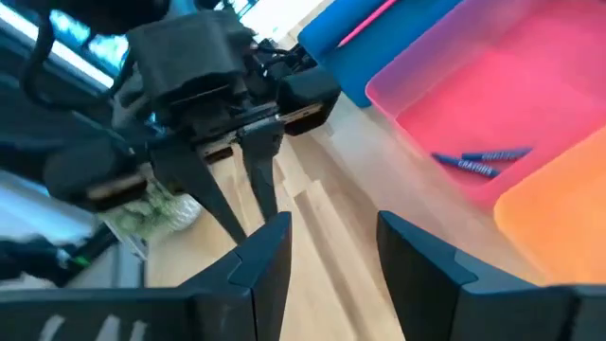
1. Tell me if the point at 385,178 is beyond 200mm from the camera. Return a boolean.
true
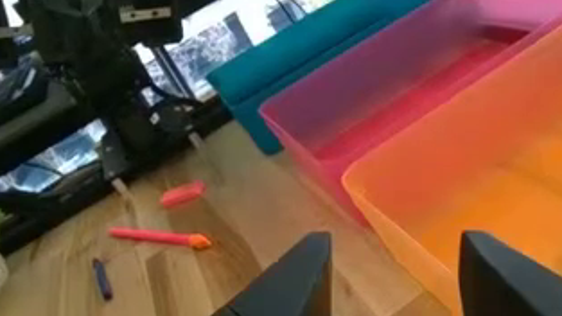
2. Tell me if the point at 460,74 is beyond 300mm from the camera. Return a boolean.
true
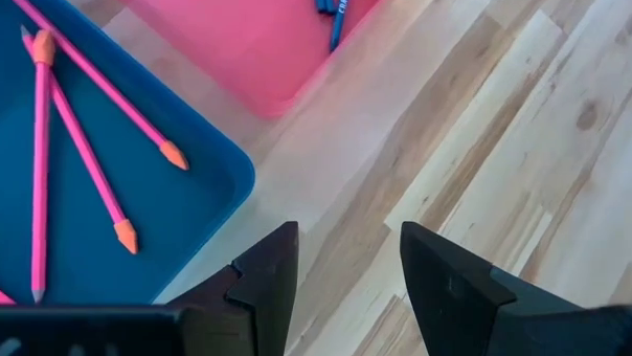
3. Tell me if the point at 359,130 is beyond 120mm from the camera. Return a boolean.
true
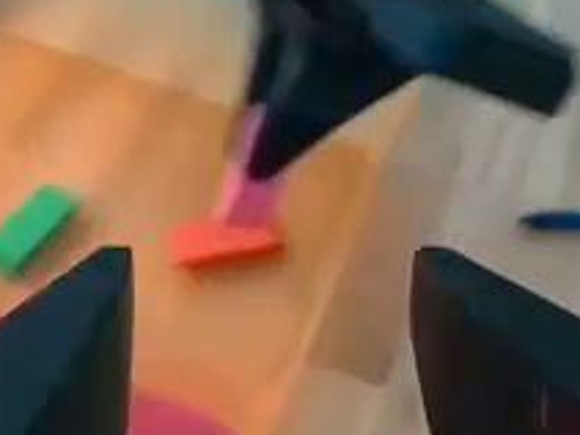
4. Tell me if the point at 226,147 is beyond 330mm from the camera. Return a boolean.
true
